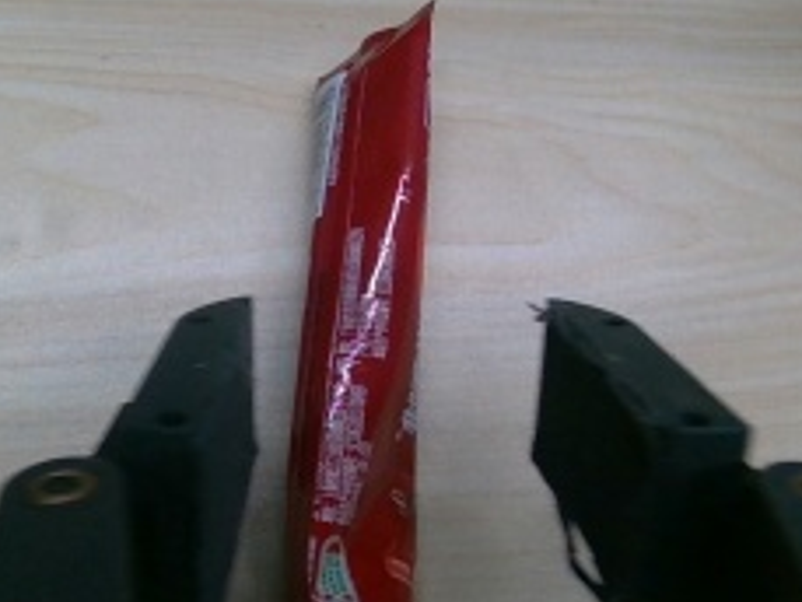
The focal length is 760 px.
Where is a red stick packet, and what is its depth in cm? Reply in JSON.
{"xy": [365, 379], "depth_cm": 11.1}
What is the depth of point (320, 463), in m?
0.106
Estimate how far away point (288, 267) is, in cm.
13.4
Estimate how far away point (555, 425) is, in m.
0.095
